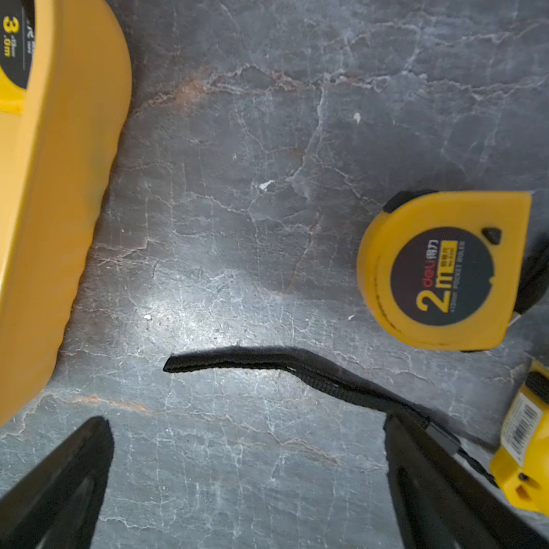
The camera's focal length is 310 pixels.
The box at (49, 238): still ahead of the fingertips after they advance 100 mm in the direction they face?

no

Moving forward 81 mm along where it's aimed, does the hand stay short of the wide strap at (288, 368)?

no

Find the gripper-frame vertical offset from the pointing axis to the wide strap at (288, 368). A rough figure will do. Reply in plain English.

The up/down move of the end effector in its own frame that lines it up with the wide strap at (288, 368) is 28 mm down.

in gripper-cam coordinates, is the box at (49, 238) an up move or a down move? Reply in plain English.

Aiming the end effector at the box at (49, 238) requires, in the camera image, a move up.

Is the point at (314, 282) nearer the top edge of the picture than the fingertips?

Yes.

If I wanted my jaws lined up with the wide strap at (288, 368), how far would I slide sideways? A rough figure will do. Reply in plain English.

The horizontal offset in the image from the tool tip to the wide strap at (288, 368) is 22 mm right.

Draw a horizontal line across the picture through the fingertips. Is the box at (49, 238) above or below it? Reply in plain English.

In the picture, the box at (49, 238) is above the fingertips.

